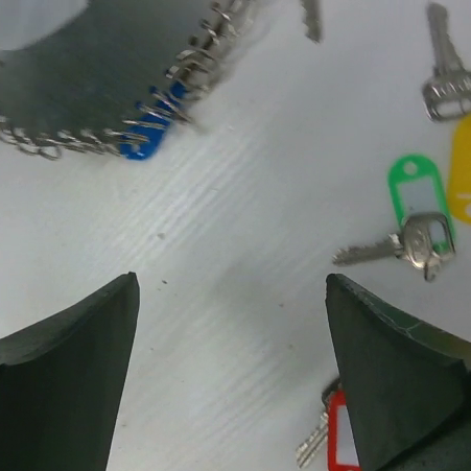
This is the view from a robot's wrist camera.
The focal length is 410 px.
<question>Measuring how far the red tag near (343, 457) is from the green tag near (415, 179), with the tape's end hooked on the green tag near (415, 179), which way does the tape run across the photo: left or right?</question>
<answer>Left.</answer>
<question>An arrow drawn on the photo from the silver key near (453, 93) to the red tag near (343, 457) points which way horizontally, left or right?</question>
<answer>Left.</answer>
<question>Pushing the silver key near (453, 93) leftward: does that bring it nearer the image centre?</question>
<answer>Yes.</answer>
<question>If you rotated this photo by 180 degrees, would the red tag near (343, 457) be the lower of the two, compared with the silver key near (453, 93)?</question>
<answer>No.</answer>
